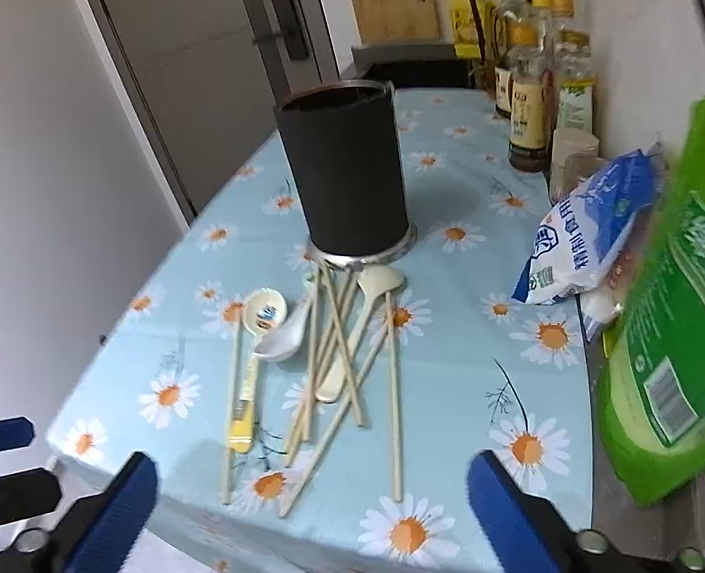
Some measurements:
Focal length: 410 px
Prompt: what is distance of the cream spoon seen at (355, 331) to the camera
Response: Around 34.3 cm.

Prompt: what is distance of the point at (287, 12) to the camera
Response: Around 118.8 cm.

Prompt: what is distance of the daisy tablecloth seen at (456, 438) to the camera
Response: Around 26.2 cm.

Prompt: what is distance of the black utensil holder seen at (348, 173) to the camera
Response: Around 34.9 cm.

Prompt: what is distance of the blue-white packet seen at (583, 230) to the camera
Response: Around 32.0 cm.

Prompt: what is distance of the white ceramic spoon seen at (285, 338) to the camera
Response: Around 34.3 cm.

